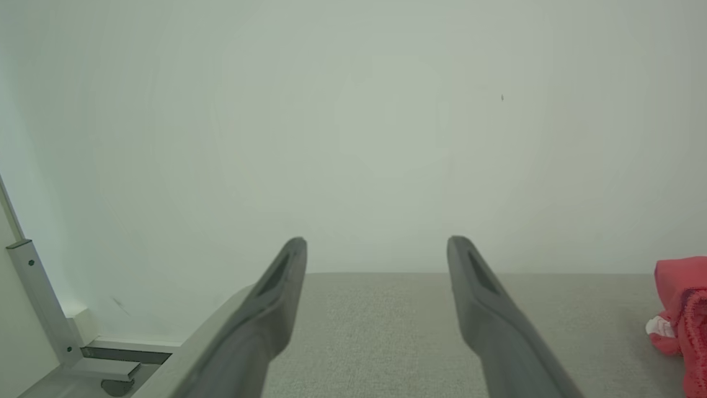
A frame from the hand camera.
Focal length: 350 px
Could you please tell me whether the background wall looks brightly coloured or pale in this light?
Pale, with a slight greenish tint
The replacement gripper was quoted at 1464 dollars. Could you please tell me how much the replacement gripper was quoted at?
The replacement gripper was quoted at 1464 dollars.
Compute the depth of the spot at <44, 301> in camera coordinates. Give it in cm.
76.5
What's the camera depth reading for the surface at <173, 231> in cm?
76.8
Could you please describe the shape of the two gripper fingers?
Long and tapered with rounded tips
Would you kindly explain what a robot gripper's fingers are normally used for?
They are normally used for grasping and holding objects.
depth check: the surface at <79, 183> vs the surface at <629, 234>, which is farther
surface at <79, 183>
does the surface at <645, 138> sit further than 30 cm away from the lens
Yep
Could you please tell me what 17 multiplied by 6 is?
102
